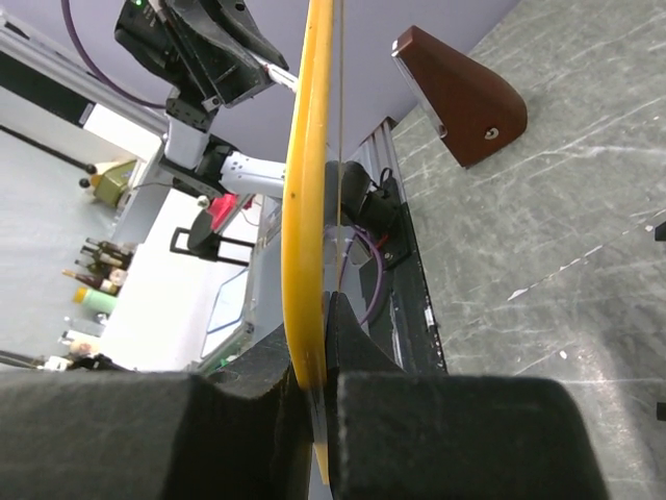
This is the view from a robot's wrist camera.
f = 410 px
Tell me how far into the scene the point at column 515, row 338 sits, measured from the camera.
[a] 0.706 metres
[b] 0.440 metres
b
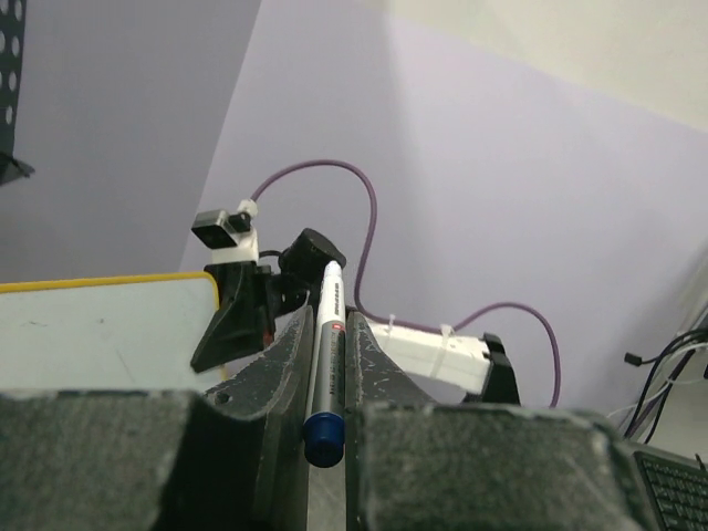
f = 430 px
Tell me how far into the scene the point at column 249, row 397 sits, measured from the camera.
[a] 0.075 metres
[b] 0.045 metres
a
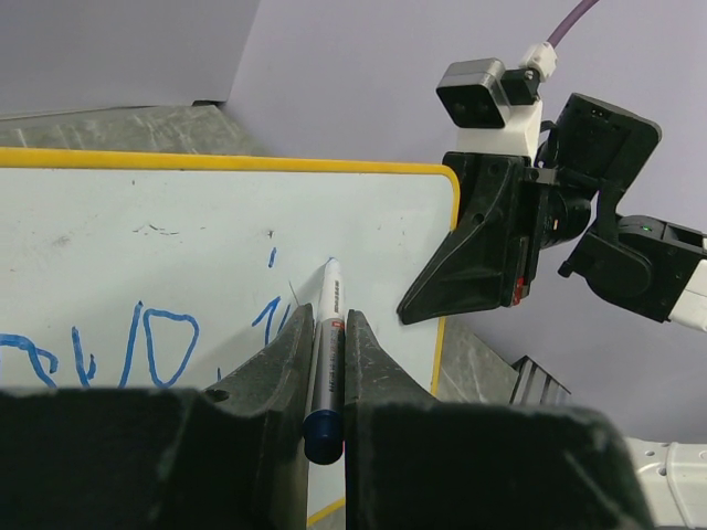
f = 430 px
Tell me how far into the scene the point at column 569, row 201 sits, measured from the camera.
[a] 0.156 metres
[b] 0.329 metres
b
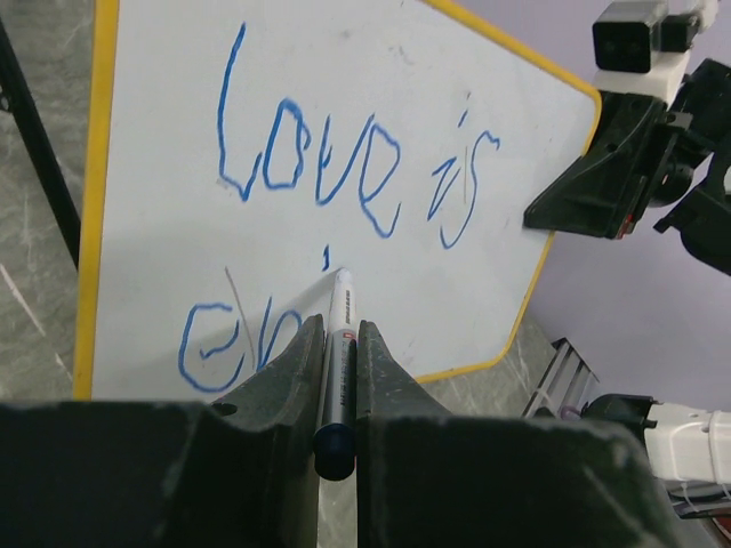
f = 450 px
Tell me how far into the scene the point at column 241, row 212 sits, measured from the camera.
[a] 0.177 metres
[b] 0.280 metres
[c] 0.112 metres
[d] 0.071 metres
a
